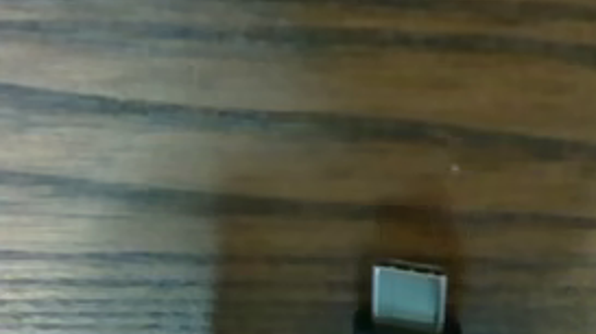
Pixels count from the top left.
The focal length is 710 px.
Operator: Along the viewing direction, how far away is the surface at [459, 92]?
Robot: 7.1 cm
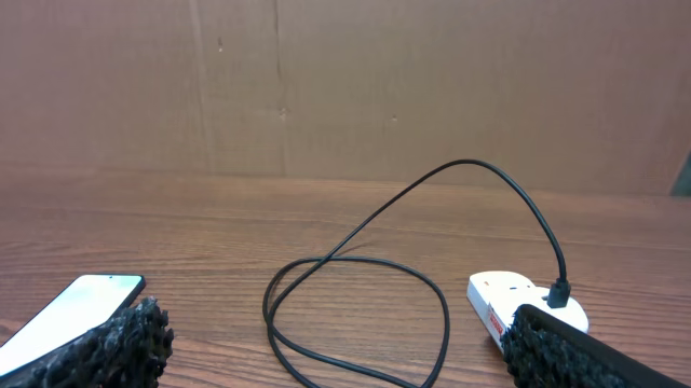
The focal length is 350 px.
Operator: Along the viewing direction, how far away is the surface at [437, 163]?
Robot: 61.0 cm
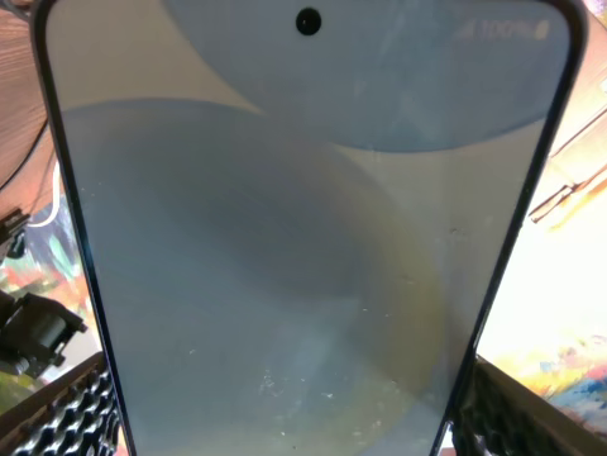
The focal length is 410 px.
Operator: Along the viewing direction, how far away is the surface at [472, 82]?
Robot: 6.2 cm
